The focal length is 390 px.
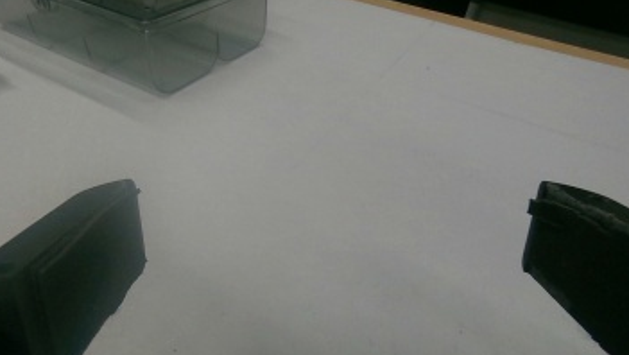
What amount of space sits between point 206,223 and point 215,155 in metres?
0.05

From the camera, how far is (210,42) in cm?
26.2

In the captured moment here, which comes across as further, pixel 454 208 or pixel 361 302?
pixel 454 208

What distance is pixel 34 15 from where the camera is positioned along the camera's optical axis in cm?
25.8

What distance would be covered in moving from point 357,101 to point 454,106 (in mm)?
69

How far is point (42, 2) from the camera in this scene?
242mm

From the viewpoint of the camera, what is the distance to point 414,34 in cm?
37.2

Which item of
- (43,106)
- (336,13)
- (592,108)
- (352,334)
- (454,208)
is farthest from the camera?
(336,13)

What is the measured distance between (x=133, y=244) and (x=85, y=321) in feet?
0.06

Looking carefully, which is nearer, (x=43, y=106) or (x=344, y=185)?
(x=344, y=185)

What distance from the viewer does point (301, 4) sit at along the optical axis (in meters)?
0.41

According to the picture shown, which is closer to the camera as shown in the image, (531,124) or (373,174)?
(373,174)

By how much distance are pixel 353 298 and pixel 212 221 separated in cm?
7.0

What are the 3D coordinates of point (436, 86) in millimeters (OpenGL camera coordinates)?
(91, 67, -294)

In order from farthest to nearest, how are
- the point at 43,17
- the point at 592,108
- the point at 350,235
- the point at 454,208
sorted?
the point at 592,108
the point at 43,17
the point at 454,208
the point at 350,235

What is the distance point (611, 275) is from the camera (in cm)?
6.8

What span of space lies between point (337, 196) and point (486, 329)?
0.09m

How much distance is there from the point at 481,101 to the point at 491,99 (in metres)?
0.01

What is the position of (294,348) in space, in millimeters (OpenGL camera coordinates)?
(-7, -59, -134)

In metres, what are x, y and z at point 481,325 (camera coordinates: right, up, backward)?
(0.064, -0.056, -0.150)

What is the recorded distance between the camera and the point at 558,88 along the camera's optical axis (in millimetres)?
317

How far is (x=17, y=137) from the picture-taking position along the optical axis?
0.20 metres

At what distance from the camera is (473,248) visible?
0.18 metres
